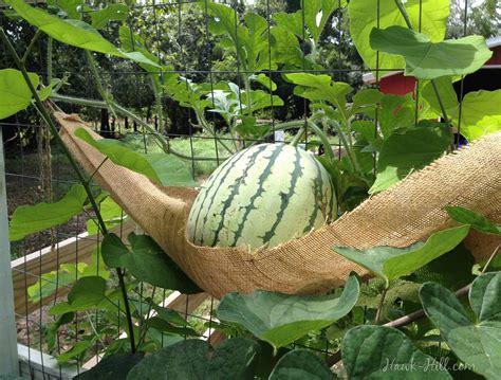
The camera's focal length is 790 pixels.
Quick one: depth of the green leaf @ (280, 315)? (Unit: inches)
That's 35.2 in.
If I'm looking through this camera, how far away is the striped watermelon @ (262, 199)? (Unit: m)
The camera is 1.062 m from the striped watermelon @ (262, 199).
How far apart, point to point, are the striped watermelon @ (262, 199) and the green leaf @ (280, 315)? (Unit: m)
My estimate is 0.212 m.
